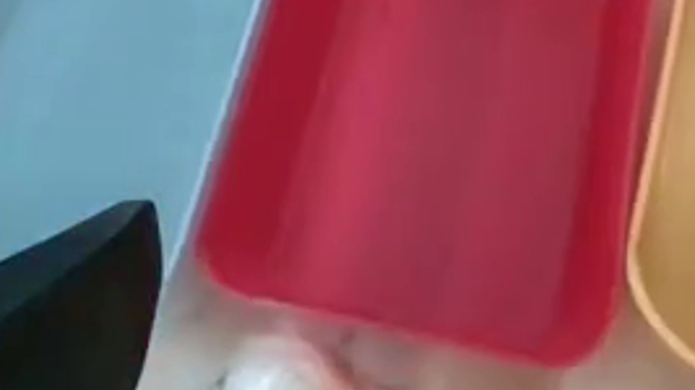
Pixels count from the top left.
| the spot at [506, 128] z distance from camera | 33 centimeters |
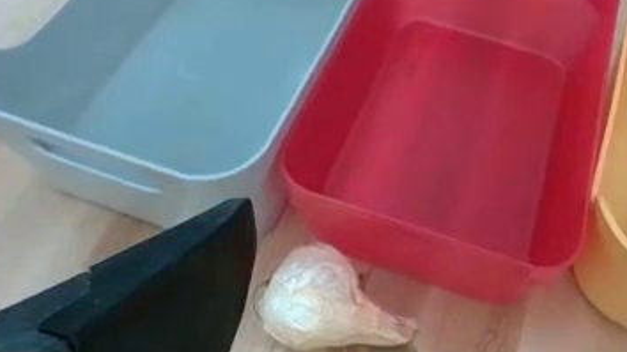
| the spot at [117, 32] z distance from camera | 33 centimeters |
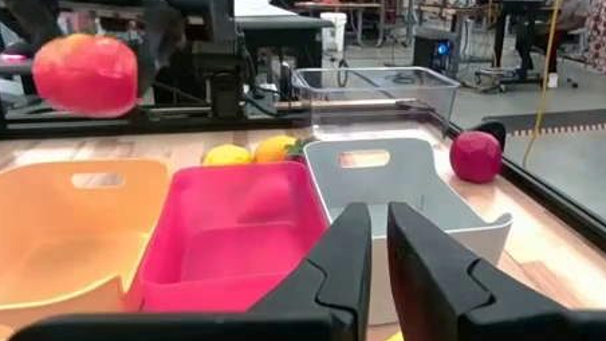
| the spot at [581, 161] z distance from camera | 280 centimeters |
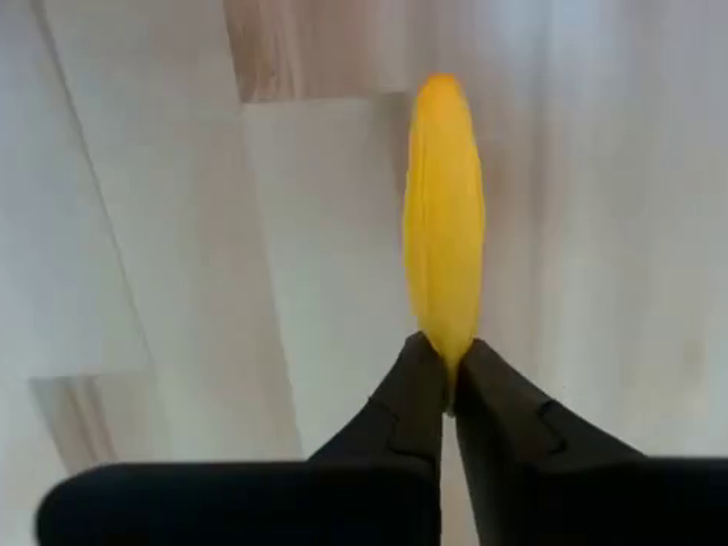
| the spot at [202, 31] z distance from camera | 12 centimeters |
